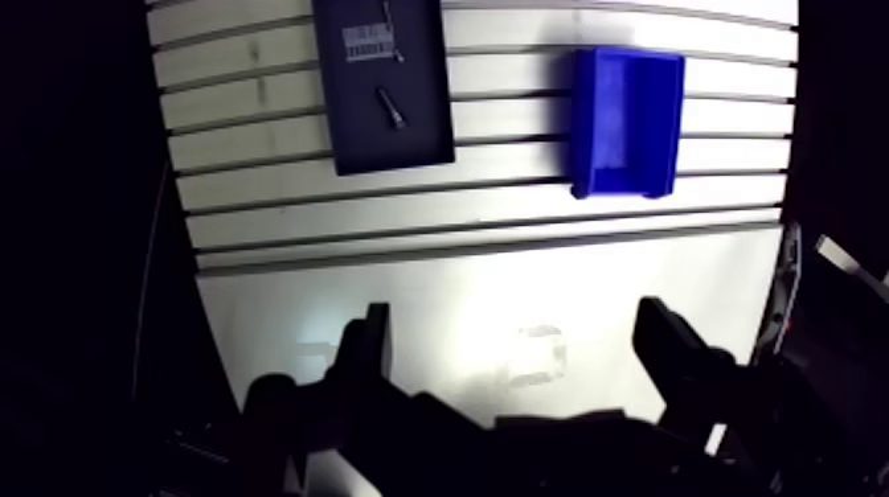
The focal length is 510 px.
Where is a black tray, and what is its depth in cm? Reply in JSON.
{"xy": [375, 147], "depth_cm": 53.4}
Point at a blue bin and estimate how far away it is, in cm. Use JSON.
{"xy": [627, 79], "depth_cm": 51.5}
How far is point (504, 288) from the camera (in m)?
0.606
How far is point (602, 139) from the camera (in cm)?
54.4
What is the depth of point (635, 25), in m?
0.490
